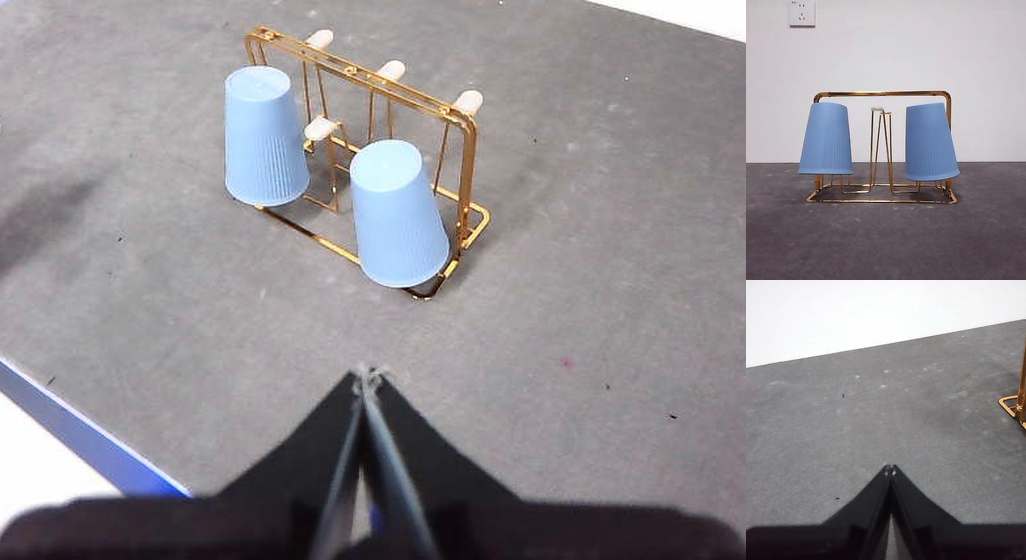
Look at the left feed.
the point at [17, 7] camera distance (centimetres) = 83.2
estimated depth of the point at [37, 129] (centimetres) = 69.1
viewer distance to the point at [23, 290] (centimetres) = 56.7
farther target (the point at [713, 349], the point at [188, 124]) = point at [188, 124]
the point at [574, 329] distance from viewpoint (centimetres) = 52.2
